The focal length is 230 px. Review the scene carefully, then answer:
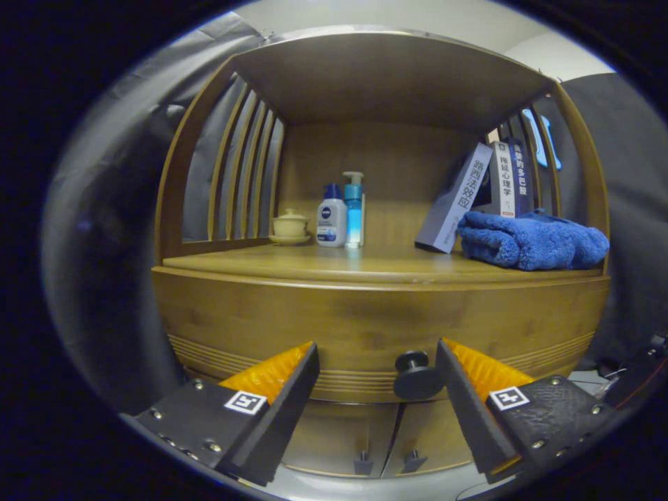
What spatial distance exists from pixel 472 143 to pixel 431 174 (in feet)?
0.58

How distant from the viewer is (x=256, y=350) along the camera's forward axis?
179 mm

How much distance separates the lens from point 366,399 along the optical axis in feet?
0.55

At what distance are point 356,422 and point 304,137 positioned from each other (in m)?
0.66

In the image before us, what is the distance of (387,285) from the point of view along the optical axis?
167 millimetres

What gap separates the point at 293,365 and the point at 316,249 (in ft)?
0.90

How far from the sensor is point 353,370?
167 mm

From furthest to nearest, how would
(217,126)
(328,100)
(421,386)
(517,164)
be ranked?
1. (217,126)
2. (328,100)
3. (517,164)
4. (421,386)

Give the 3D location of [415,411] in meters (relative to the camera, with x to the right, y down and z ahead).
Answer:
(0.070, 0.185, 0.161)

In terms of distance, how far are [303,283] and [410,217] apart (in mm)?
407

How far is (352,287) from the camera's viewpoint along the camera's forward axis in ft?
0.54

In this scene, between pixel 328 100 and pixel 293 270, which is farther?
pixel 328 100

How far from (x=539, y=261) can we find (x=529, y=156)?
311mm

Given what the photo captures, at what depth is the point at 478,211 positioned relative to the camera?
402 mm

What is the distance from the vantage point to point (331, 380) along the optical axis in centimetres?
17.0

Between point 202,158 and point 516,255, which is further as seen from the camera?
point 202,158

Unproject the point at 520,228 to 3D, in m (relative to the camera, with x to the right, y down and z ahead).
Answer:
(0.179, -0.028, 0.166)

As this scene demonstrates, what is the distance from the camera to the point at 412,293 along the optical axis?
0.511 feet

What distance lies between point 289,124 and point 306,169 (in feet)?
0.56

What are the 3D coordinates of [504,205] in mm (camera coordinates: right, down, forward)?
(294, -98, 314)

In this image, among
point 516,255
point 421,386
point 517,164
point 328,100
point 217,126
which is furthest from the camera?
point 217,126

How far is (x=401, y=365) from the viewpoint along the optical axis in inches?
5.98

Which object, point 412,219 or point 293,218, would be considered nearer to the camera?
point 293,218
